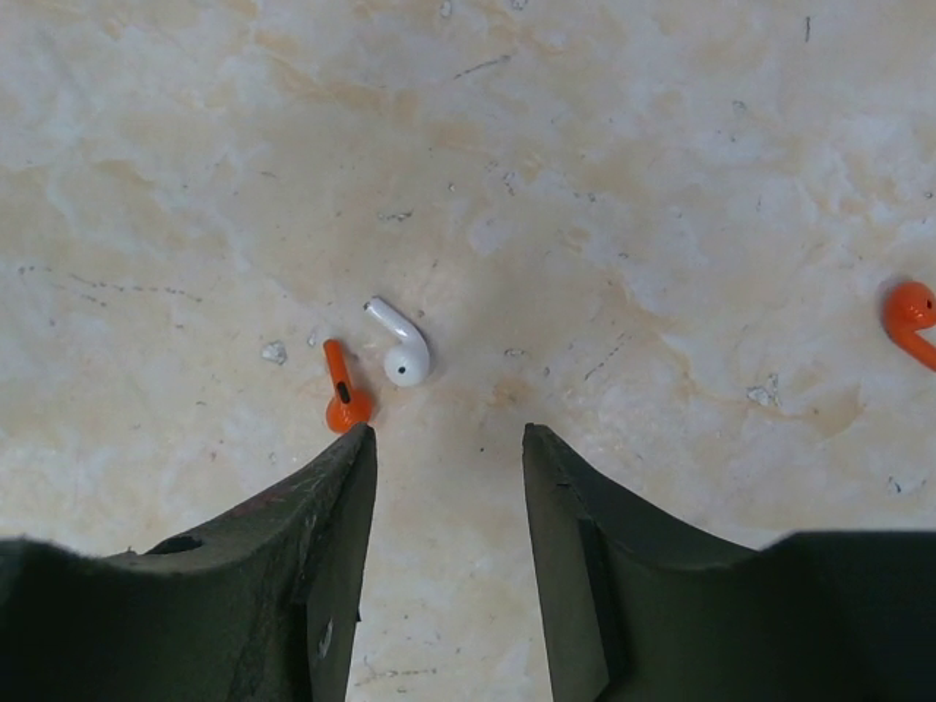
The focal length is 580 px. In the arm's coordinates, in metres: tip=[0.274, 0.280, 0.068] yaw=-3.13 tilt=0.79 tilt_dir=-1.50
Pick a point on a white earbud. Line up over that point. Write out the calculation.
White earbud: at (407, 364)
Spot straight below the gripper: (463, 400)
Gap right in the picture ≈ -0.019 m
Gap up in the picture ≈ 0.013 m
Picture right, in the arm's axes = (cos(yaw), sin(yaw)) = (cos(-3.13), sin(-3.13)) = (-1.000, -0.012)
Picture up, in the arm's axes = (-sin(yaw), cos(yaw)) = (0.012, -1.000)
Move = gap right × picture right + gap up × picture up = -0.019 × (-1.000, -0.012) + 0.013 × (0.012, -1.000) = (0.019, -0.013) m
New position = tip + move = (0.274, 0.280) + (0.019, -0.013) = (0.293, 0.267) m
Length of the move = √(0.019² + (-0.013)²) = 0.023 m
Lined up to begin with (within 0.02 m)? 0.023 ≥ 0.02, so no
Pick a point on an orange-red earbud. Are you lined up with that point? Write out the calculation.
Orange-red earbud: at (911, 300)
Spot straight below the gripper: (463, 400)
Gap right in the picture ≈ 0.144 m
Gap up in the picture ≈ 0.037 m
Picture right, in the arm's axes = (cos(yaw), sin(yaw)) = (cos(-3.13), sin(-3.13)) = (-1.000, -0.012)
Picture up, in the arm's axes = (-sin(yaw), cos(yaw)) = (0.012, -1.000)
Move = gap right × picture right + gap up × picture up = 0.144 × (-1.000, -0.012) + 0.037 × (0.012, -1.000) = (-0.144, -0.039) m
New position = tip + move = (0.274, 0.280) + (-0.144, -0.039) = (0.130, 0.241) m
Length of the move = √((-0.144)² + (-0.039)²) = 0.149 m
Lined up (within 0.02 m)? 0.149 ≥ 0.02, so no
